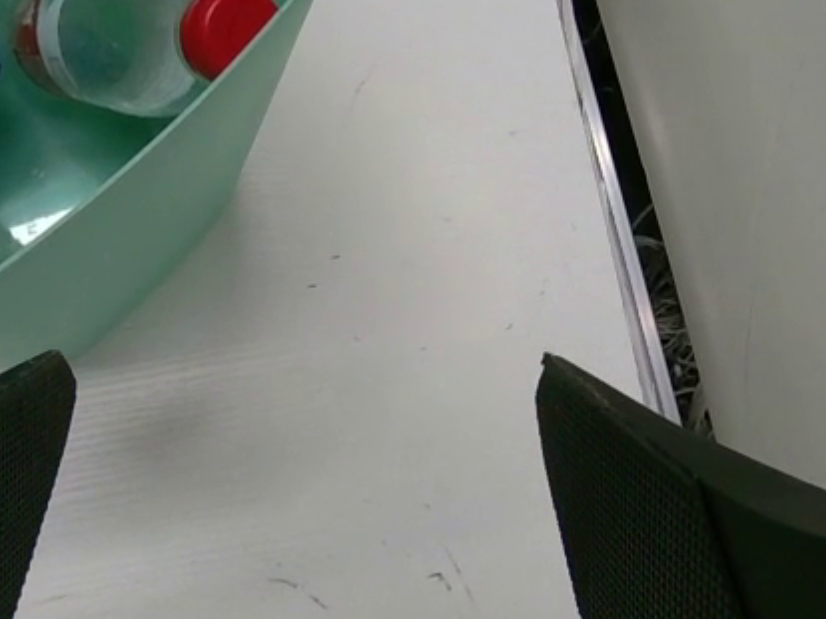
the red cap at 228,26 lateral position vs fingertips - 27mm left
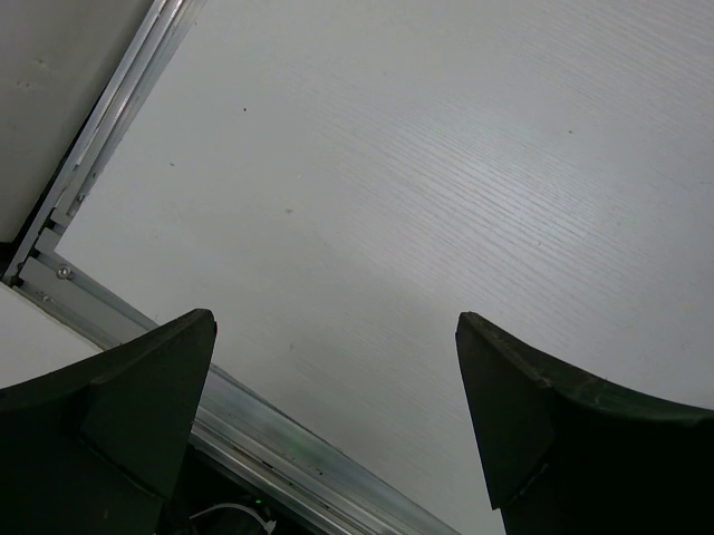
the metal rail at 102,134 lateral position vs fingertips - 222mm left
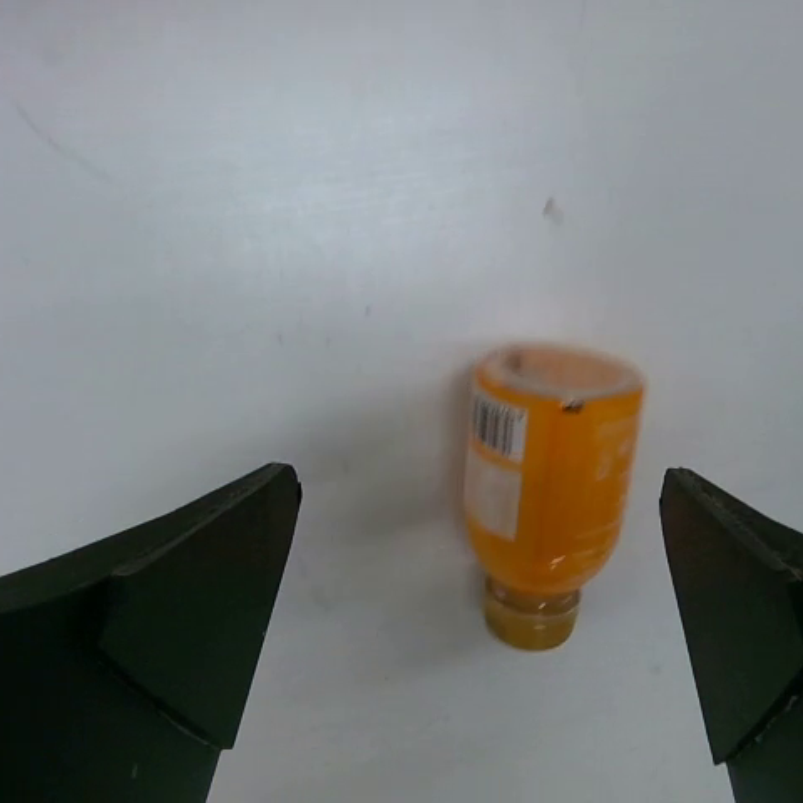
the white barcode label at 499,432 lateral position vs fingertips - 5mm right
